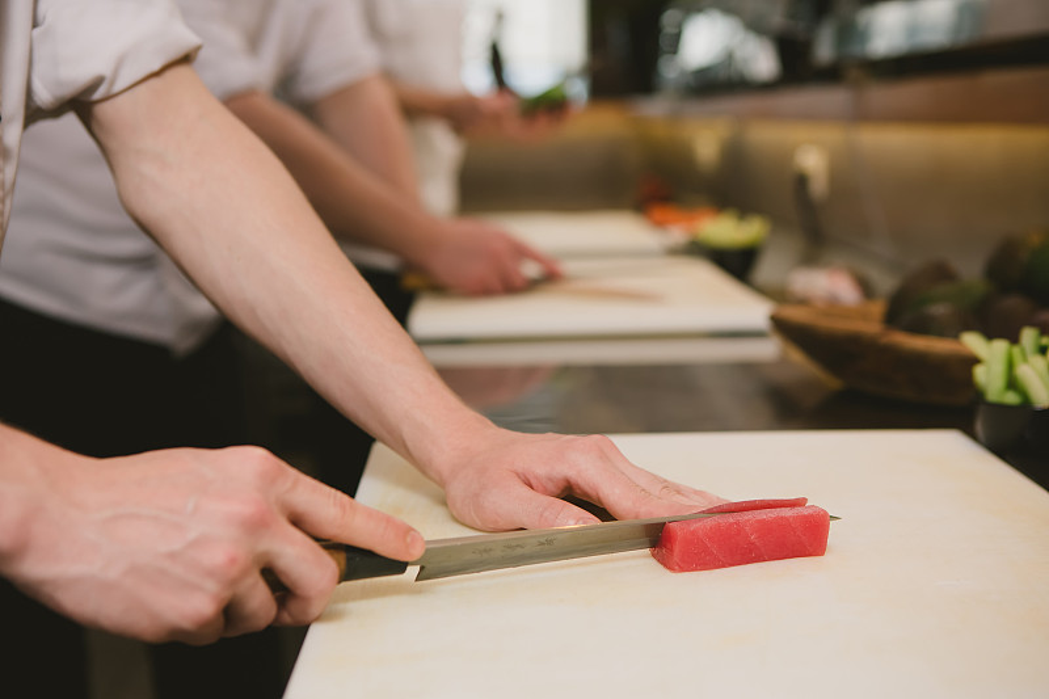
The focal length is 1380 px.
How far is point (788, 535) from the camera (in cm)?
88.4
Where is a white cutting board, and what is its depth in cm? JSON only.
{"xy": [602, 314], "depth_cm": 147.7}
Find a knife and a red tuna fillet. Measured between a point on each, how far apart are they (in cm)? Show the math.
Knife: pixel (506, 548), depth ≈ 85.6 cm
Red tuna fillet: pixel (745, 535), depth ≈ 87.6 cm
Offset in the image plane ≈ 15.2 cm
Depth offset = 87.6 - 85.6 = 2.0 cm
Distance = √(offset in the image plane² + depth offset²) = √(15.2² + 2.0²) = 15.3 cm
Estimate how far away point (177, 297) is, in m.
1.41
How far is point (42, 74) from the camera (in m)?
1.00
